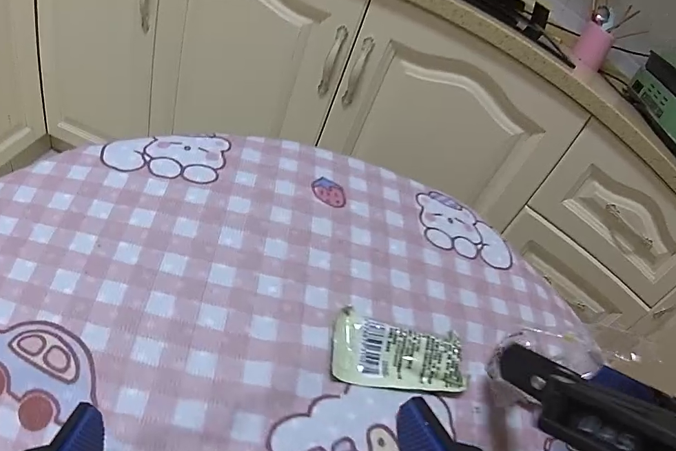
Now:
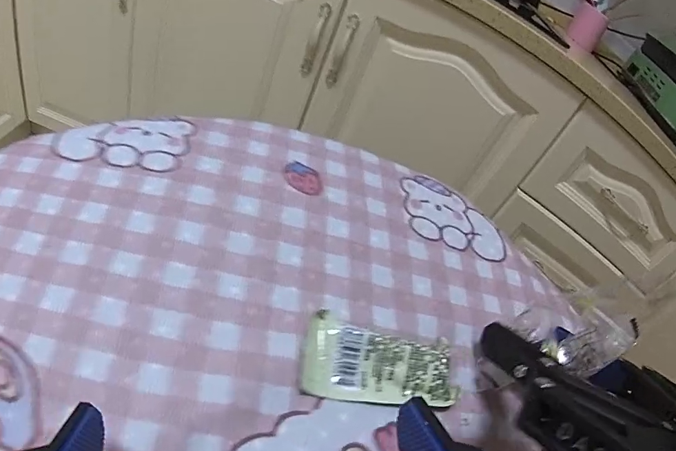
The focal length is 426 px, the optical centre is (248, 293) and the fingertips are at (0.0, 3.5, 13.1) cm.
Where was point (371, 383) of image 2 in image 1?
[392, 371]
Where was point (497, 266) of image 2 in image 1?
[504, 273]
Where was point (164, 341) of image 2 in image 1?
[210, 331]
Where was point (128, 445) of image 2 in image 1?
[178, 422]
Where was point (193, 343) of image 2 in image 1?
[236, 334]
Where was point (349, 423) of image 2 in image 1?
[375, 406]
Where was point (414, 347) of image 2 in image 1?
[429, 339]
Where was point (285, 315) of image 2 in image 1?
[316, 311]
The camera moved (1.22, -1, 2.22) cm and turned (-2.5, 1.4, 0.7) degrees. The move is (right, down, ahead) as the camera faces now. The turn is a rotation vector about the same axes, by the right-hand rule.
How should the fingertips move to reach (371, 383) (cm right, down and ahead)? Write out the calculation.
In image 1: (392, 371)
Lens distortion: small
With the camera's turn undone = (392, 371) rotated by (2.5, -1.4, -0.7) degrees = (380, 350)
Parallax in y = 350 - 383 = -33 px
Pixels from centre = 350 - 293 = 57 px
Depth = (focal length × move down - pixels from centre × move ahead) / parallax = (426 × (-1) - 57 × 2.22) / (-33) = (-426 - 126.54) / (-33) = -552.54 / (-33) = 16.7 cm
Right of the camera ≈ 5.1 cm
Down from the camera ≈ 3.7 cm
From the fingertips = (right, down, depth) - fingertips = (5.1, 3.7, 16.7) - (0.0, 3.5, 13.1) = (5.1, 0.2, 3.6) cm
Would the fingertips close on that exact spot? no
